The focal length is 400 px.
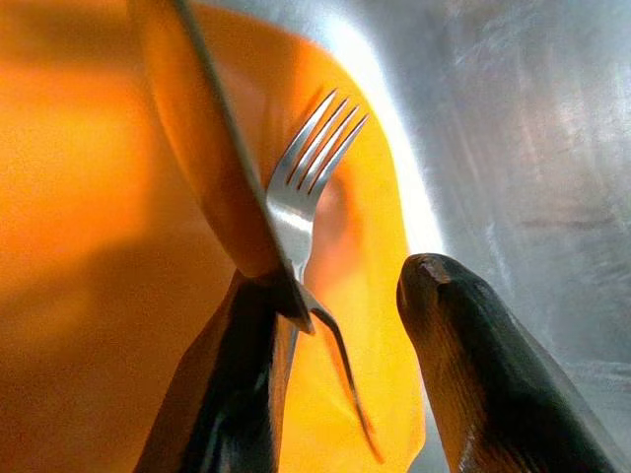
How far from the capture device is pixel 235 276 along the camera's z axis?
0.266ft

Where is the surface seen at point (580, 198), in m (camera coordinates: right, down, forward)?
(0.149, -0.020, 0.223)

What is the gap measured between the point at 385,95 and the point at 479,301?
0.591ft

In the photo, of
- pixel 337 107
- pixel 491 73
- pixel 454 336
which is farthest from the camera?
pixel 491 73

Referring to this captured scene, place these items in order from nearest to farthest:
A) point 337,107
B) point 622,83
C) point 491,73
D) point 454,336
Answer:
point 454,336, point 337,107, point 622,83, point 491,73

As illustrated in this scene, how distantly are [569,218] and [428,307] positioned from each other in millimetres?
196

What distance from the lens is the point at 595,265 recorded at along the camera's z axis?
231 mm

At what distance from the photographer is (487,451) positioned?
0.202 feet

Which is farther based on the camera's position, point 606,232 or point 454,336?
point 606,232

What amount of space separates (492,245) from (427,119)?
0.094 m

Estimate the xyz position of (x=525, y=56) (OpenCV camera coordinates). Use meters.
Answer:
(0.111, -0.094, 0.208)

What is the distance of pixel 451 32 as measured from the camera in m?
0.217

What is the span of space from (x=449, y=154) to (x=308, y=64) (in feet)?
0.451

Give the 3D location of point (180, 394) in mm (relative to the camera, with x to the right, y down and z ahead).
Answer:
(-21, 25, 62)

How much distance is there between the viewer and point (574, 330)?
9.86 inches

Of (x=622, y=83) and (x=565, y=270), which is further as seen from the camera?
(x=565, y=270)

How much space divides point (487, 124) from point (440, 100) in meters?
0.031

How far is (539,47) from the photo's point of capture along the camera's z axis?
203mm

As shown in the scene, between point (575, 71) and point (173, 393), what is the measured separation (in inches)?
9.20

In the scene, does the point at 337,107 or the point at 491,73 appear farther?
the point at 491,73

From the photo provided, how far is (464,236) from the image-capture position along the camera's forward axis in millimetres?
262

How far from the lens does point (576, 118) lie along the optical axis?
0.208m

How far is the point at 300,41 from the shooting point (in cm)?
13.4
